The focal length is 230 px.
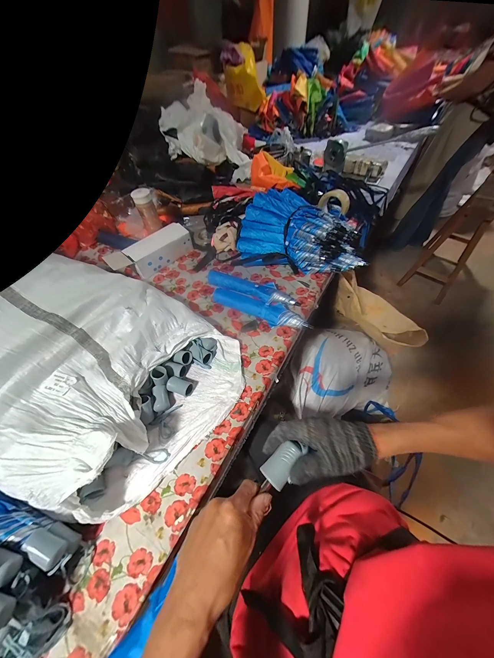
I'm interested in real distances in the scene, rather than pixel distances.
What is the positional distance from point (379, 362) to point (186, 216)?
1.105m

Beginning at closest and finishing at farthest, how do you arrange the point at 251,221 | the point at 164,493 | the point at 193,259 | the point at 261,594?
the point at 261,594, the point at 164,493, the point at 251,221, the point at 193,259

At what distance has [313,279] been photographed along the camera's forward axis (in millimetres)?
783

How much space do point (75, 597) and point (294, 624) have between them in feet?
1.235

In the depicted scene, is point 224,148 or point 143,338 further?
point 224,148

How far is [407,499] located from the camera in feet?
3.364

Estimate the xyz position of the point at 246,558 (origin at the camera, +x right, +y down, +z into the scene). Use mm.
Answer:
(0, 245, 243)

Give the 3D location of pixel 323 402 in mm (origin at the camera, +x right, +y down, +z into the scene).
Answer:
(320, 308, 954)

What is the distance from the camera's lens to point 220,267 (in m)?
0.844

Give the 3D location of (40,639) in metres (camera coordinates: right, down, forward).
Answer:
(-0.313, 0.470, 0.345)

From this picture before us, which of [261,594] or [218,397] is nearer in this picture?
[261,594]

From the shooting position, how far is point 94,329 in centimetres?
58.3

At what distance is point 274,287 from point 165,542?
66.7 cm

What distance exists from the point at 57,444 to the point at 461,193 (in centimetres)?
302.7

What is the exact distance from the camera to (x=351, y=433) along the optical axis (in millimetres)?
311

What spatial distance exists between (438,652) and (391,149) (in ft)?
5.366

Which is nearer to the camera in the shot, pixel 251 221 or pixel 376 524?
pixel 376 524

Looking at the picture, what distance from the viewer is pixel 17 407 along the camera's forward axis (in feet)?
1.586

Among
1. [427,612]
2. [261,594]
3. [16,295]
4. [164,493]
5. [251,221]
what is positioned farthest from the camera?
[251,221]

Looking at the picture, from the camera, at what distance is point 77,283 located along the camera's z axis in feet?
2.014

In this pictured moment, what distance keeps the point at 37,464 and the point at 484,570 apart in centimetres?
64.5

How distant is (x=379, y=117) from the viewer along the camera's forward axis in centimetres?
128.5

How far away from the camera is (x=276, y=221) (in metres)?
0.742
